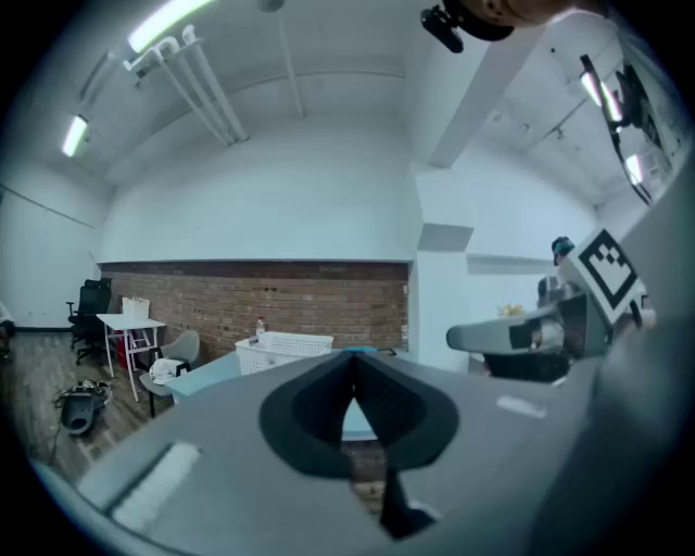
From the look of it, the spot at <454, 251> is 110 centimetres from the camera.
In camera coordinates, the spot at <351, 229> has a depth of 118 centimetres.
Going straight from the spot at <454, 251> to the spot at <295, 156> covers 159 centimetres.
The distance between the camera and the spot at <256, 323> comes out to 119 centimetres.
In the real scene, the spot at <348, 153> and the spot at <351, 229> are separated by 78 centimetres, point to point.
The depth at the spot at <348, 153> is 131 centimetres.
